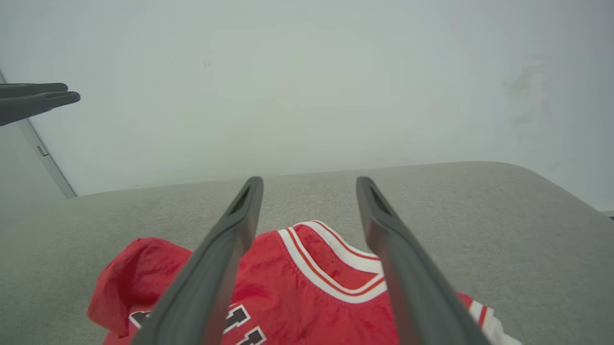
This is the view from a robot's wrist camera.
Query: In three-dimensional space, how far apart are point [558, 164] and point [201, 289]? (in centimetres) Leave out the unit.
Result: 86.6
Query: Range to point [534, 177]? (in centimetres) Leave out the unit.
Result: 38.4
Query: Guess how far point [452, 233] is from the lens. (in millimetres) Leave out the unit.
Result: 279
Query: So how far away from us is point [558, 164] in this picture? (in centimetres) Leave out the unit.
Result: 58.2
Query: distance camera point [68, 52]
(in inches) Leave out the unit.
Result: 23.5
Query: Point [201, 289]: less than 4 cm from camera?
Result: nope
